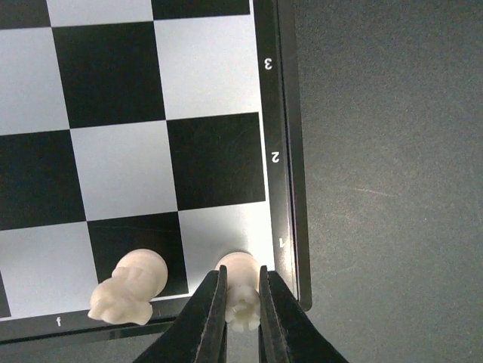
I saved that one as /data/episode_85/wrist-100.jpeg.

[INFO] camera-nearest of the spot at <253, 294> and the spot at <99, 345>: the spot at <253, 294>
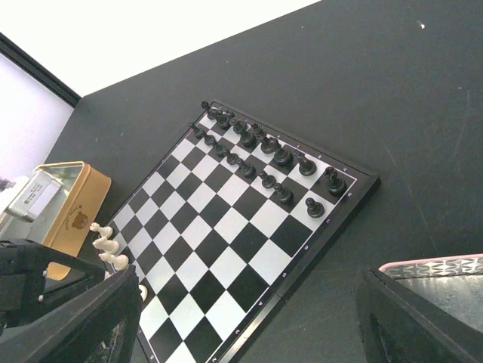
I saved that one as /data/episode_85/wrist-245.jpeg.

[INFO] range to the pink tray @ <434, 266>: 20.1 cm
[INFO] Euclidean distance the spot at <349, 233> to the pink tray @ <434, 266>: 7.7 cm
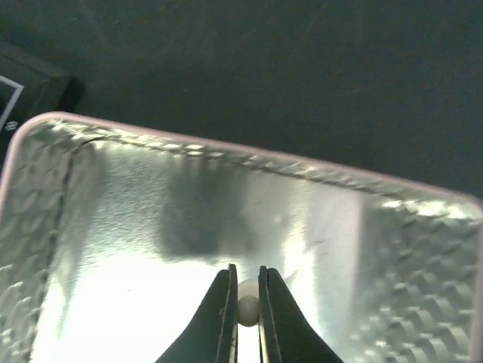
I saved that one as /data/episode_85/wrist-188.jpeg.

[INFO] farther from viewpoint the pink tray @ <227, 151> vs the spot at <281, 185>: the spot at <281, 185>
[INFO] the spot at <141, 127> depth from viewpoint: 14.2 cm
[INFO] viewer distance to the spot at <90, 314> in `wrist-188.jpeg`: 13.3 cm
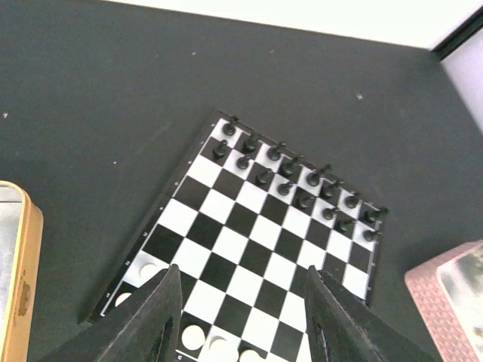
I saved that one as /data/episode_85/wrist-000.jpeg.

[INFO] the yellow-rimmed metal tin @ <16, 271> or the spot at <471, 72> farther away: the spot at <471, 72>
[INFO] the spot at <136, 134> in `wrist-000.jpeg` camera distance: 35.0 cm
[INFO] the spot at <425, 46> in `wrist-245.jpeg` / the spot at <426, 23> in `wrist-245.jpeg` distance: 4.0 cm
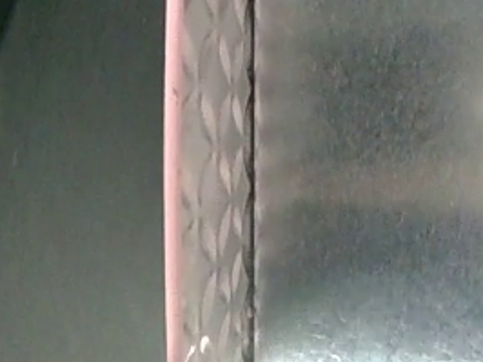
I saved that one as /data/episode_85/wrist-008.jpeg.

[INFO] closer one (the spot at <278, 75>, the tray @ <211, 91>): the tray @ <211, 91>
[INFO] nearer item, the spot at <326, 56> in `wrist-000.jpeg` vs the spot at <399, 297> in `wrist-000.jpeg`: the spot at <399, 297> in `wrist-000.jpeg`
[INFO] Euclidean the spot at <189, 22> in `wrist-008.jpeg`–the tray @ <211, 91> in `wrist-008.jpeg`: 1.4 cm
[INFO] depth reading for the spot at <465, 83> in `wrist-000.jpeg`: 69.2 cm
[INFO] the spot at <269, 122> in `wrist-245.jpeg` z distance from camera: 39.1 cm
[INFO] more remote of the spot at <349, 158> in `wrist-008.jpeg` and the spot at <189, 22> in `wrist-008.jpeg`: the spot at <349, 158> in `wrist-008.jpeg`
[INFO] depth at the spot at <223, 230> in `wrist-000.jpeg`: 32.3 cm
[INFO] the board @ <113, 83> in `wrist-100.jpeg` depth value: 9.6 cm
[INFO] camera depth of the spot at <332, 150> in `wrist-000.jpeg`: 44.8 cm
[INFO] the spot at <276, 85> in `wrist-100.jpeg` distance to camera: 10.1 cm
